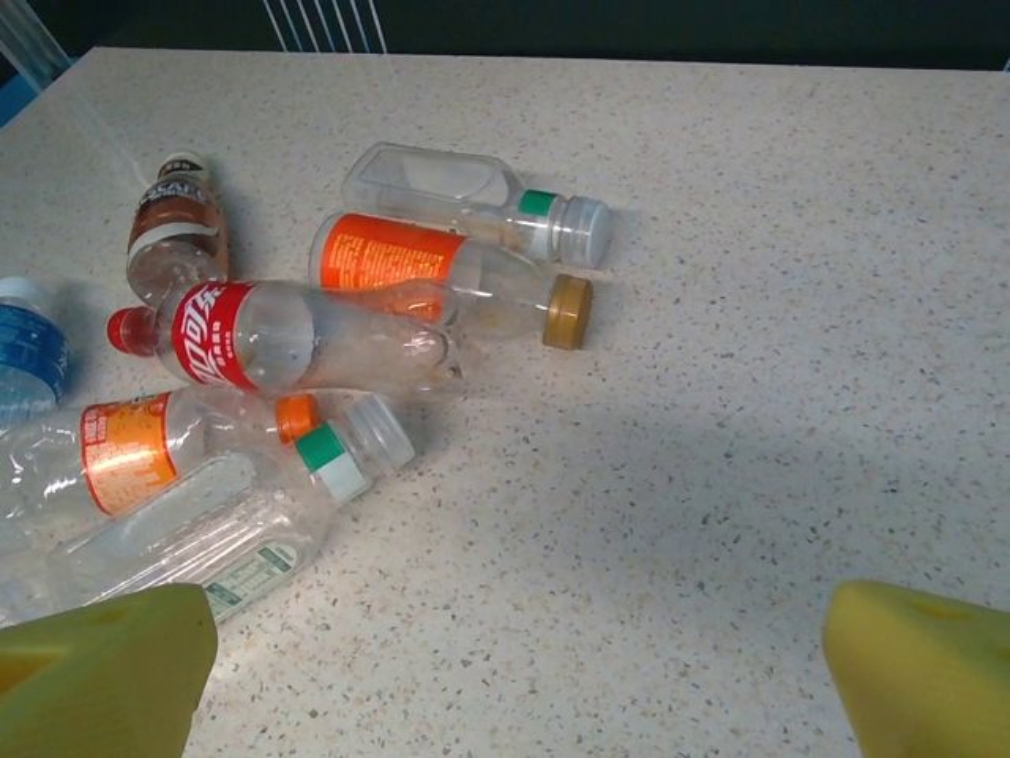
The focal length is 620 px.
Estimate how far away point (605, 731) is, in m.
0.25
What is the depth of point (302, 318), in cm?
32.3
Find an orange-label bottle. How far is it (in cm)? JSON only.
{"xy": [123, 442], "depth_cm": 30.1}
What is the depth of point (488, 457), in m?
0.33
